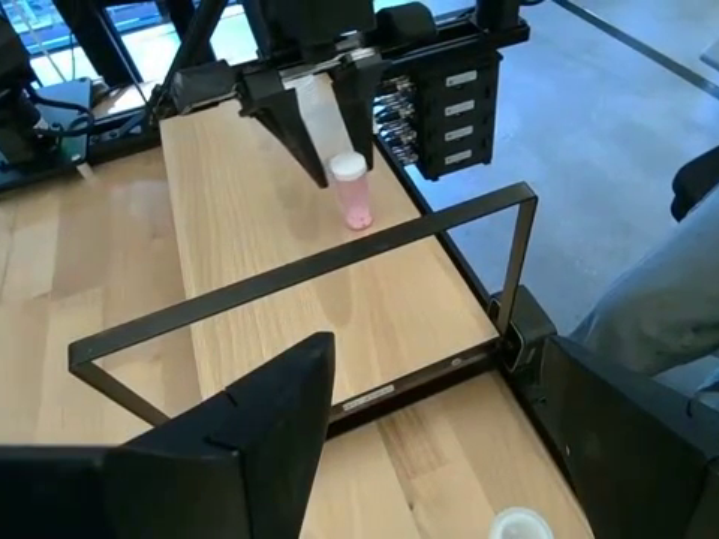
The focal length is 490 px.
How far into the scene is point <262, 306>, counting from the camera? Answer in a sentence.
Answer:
Point <262, 306> has a depth from the camera of 37.0 cm.
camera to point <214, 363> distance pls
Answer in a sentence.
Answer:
Point <214, 363> is at a depth of 34.3 cm.
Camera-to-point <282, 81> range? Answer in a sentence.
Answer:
Looking through the camera, point <282, 81> is about 31.8 cm away.
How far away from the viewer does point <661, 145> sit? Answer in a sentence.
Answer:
Point <661, 145> lies at roughly 177.8 cm from the camera.
